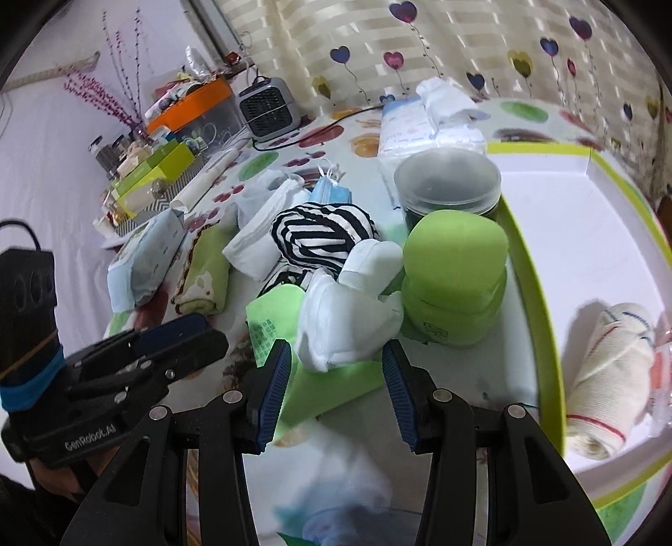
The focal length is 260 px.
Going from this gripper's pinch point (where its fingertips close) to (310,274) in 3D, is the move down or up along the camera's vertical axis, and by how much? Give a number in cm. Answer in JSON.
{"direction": "up", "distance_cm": 4.1}

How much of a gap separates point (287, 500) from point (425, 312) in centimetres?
13.5

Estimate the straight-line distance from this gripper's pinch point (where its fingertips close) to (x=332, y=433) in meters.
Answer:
0.05

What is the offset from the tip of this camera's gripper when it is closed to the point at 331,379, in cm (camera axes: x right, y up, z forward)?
(-0.3, -1.7, 0.6)

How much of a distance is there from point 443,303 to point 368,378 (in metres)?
0.06

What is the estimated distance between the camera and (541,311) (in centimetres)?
10.1

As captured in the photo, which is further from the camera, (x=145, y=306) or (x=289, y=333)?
(x=145, y=306)

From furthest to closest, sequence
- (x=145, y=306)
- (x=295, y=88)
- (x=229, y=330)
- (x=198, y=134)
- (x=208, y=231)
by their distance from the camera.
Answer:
(x=198, y=134), (x=295, y=88), (x=145, y=306), (x=208, y=231), (x=229, y=330)

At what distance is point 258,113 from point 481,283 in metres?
0.54

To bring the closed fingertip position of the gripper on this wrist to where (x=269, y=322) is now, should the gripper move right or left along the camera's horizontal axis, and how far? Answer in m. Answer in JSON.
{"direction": "left", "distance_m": 0.045}

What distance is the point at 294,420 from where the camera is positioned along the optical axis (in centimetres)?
13.3

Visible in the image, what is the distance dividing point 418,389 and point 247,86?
2.795 ft

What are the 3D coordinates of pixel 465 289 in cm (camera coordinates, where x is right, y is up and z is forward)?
(5.2, -0.3, 9.3)

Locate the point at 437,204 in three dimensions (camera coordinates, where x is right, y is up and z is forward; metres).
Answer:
(0.054, 0.041, 0.125)

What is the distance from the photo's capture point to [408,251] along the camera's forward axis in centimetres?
11.3

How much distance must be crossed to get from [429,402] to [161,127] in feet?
2.95

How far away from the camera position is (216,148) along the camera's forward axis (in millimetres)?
657

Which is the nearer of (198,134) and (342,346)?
(342,346)

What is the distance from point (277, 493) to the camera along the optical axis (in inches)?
4.50

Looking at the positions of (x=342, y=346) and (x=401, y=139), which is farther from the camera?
(x=401, y=139)

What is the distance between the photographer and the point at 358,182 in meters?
0.27

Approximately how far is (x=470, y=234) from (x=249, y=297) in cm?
18.2

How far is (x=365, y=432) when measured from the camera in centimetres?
12.5

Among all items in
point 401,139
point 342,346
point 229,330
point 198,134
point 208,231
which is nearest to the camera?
point 342,346

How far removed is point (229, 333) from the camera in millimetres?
202

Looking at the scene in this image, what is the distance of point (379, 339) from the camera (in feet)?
0.38

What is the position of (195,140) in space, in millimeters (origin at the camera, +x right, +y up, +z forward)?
(-424, 431, 623)
